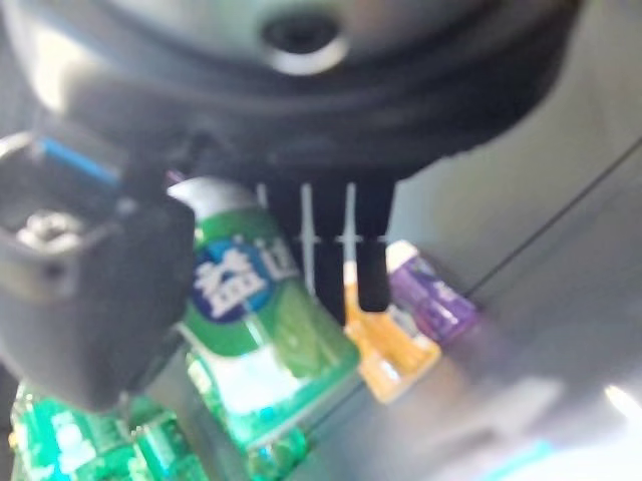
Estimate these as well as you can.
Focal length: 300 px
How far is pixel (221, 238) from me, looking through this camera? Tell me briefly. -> Looks like 8.0 cm.
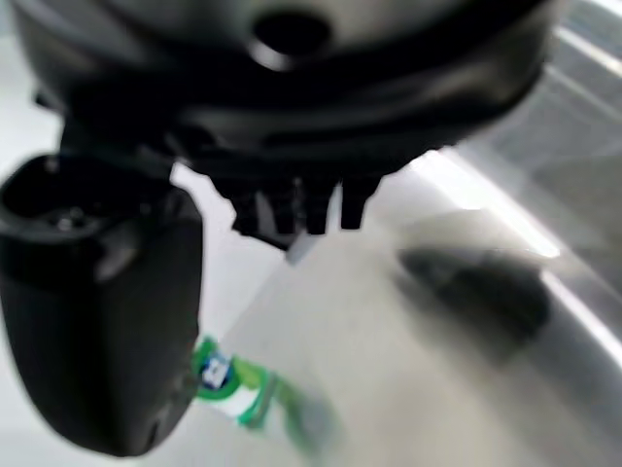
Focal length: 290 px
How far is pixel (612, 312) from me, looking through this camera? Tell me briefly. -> Looks like 6.6 cm.
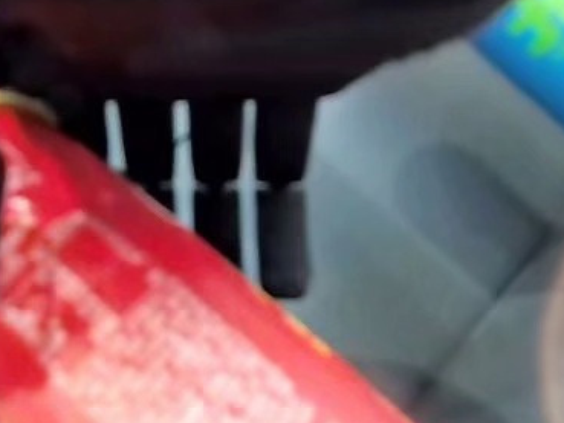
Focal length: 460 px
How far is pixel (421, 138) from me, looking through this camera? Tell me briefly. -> Looks like 31.8 cm.
